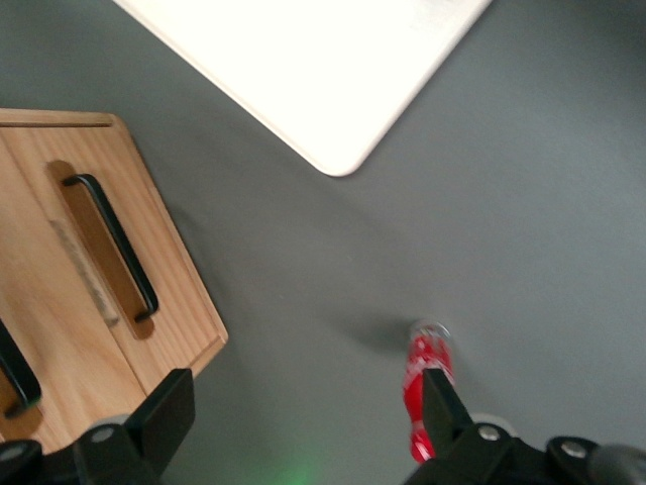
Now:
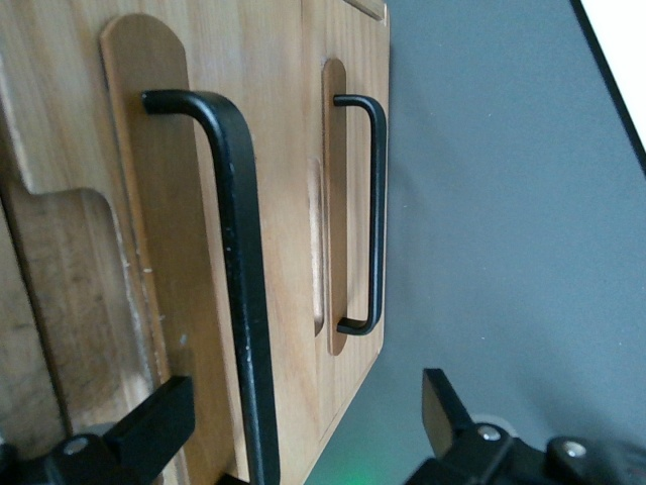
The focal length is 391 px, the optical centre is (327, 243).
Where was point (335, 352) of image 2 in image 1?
[142, 336]
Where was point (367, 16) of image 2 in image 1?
[88, 128]
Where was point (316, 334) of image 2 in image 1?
[110, 326]
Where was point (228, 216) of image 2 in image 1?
out of view
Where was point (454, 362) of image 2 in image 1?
[276, 324]
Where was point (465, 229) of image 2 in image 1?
[230, 229]
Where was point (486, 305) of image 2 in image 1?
[269, 273]
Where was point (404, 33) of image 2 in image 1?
[134, 126]
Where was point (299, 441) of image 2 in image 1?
[117, 396]
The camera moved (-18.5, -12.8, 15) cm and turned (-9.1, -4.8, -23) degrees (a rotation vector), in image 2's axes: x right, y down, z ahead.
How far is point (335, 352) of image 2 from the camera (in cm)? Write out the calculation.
Same point in image 1: (142, 336)
Lens distortion: small
Corrected for the turn = (142, 336) rotated by (9.1, 4.8, 23) degrees = (173, 203)
Parallax in x = 173 - 335 = -162 px
Pixels from centre = 173 - 327 = -154 px
Depth = (focal length · move right - pixels from centre · move ahead) / parallax = (391 · (-18.5) - (-154) · 15) / (-162) = (-7233.5 - (-2310)) / (-162) = -4923.5 / (-162) = 30.4 cm
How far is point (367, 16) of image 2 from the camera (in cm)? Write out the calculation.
Same point in image 1: (88, 128)
Lens distortion: small
Corrected for the turn = (88, 128) rotated by (9.1, 4.8, 23) degrees = (191, -19)
Parallax in x = 191 - 367 = -176 px
Pixels from centre = 191 - 327 = -136 px
Depth = (focal length · move right - pixels from centre · move ahead) / parallax = (391 · (-18.5) - (-136) · 15) / (-176) = (-7233.5 - (-2040)) / (-176) = -5193.5 / (-176) = 29.5 cm
